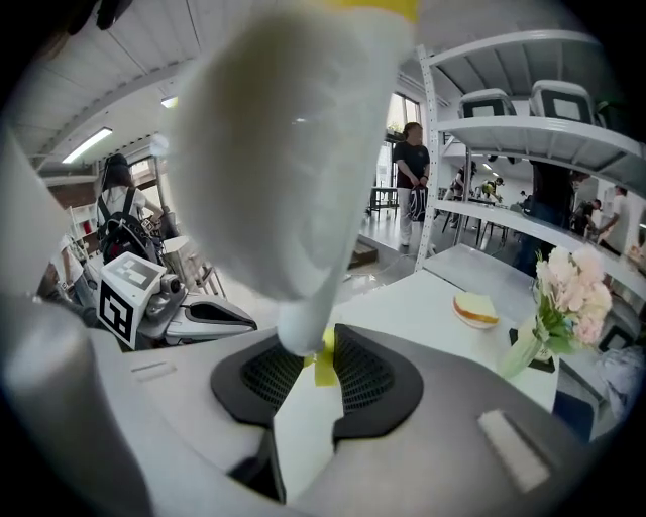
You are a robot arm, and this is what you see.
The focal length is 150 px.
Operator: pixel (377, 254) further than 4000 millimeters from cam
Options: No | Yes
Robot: No
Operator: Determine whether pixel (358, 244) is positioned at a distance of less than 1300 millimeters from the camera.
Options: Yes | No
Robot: No
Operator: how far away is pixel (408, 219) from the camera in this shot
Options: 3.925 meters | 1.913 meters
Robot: 1.913 meters
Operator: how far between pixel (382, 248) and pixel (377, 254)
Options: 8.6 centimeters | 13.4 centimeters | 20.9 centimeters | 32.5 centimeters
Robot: 13.4 centimeters
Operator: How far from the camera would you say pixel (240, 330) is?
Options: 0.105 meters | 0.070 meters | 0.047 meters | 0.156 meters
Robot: 0.156 meters
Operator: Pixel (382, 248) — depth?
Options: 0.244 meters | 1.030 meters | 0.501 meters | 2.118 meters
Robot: 2.118 meters
